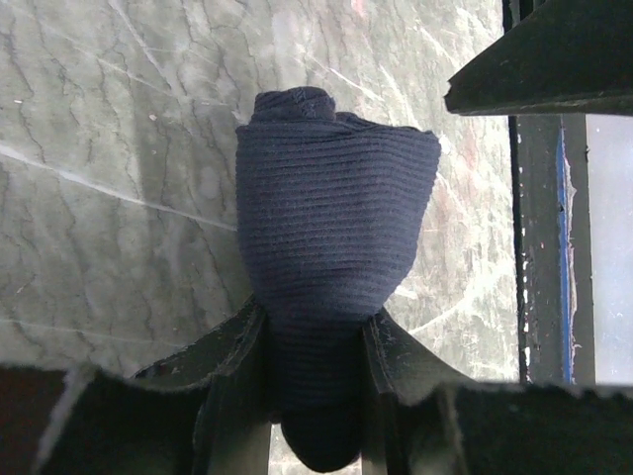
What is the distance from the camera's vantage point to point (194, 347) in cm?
8.8

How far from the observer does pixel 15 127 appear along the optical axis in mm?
109

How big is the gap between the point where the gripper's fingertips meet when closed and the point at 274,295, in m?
0.041

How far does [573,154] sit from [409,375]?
321 mm

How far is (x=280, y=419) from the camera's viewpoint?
0.114 m

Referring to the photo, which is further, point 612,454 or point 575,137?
point 575,137

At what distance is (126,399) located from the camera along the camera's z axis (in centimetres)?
4.2

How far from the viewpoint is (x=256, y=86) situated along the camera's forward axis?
15.2cm

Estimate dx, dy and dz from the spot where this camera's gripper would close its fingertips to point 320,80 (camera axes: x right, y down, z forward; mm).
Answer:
(1, -81, 21)

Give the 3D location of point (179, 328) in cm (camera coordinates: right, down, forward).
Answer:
(-4.2, 2.8, 13.4)

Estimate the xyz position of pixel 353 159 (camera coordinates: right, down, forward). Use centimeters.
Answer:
(0.9, -1.9, 10.4)

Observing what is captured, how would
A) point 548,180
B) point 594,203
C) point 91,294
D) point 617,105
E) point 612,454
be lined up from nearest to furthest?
point 612,454
point 617,105
point 91,294
point 548,180
point 594,203

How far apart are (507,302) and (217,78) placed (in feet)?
0.712

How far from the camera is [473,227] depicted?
9.41 inches

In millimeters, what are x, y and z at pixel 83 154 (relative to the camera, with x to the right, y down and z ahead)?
(-63, -22, 118)

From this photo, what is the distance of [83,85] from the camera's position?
118 mm

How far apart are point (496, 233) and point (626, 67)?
17.6 centimetres

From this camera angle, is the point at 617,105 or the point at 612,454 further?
the point at 617,105

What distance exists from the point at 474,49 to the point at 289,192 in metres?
0.193

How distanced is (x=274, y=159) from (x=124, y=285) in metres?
0.059

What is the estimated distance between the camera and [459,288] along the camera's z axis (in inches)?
9.07

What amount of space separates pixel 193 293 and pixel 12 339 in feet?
0.155

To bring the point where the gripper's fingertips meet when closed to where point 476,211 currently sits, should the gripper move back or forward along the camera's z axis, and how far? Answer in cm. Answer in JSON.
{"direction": "forward", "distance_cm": 9.2}

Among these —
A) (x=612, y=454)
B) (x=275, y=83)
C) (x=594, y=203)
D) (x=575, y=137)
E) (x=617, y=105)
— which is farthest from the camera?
(x=594, y=203)

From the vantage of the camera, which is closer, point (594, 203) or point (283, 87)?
point (283, 87)

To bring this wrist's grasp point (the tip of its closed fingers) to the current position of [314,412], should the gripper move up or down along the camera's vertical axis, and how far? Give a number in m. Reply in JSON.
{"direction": "down", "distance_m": 0.026}

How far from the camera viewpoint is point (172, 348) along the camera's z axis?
133 millimetres
